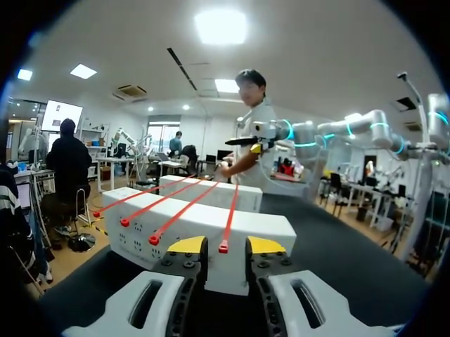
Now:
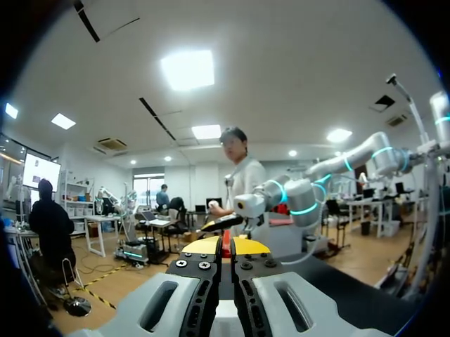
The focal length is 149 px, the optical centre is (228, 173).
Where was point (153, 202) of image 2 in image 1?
[166, 149]
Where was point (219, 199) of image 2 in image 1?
[230, 152]
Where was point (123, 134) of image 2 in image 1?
[145, 82]
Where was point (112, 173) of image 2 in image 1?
[128, 119]
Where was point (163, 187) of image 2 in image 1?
[178, 134]
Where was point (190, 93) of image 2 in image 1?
[219, 48]
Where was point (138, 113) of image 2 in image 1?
[163, 62]
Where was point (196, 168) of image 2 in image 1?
[213, 119]
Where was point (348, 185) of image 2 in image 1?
[355, 170]
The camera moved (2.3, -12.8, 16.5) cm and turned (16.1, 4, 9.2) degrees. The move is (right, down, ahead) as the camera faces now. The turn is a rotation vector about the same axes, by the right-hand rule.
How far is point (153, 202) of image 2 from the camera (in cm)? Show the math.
Same point in image 1: (166, 149)
Lens distortion: too large to triangulate
Depth ≈ 507.0 cm
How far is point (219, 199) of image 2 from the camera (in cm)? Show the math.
Same point in image 1: (230, 152)
Lens distortion: small
Without the rotation = (230, 152) rotated by (-16.1, -4, -9.2) degrees = (220, 195)
Shift in y = 195 − 199 = -4 px, too small to triangulate
Depth ≈ 461.2 cm
